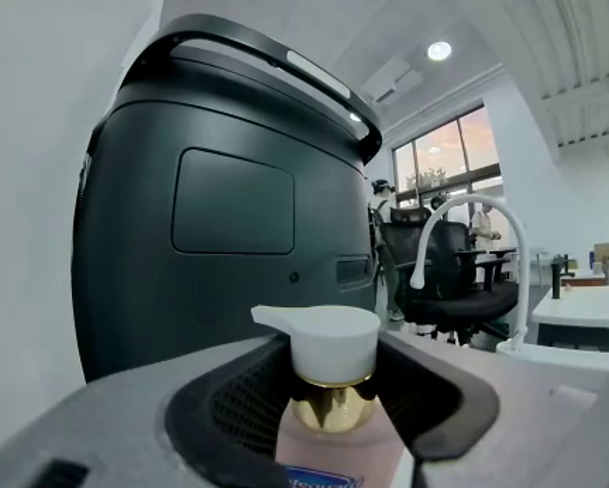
What's the camera's distance to the surface at (427, 151)? Use metres. Answer: 5.43 m.
Which sits further from the lens, the big dark bin @ (207, 227) or the surface at (439, 184)? Answer: The surface at (439, 184).
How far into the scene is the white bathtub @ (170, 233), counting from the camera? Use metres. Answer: No white bathtub visible.
Depth of the surface at (365, 131) from the viewer? Use metres. Answer: 0.44 m.
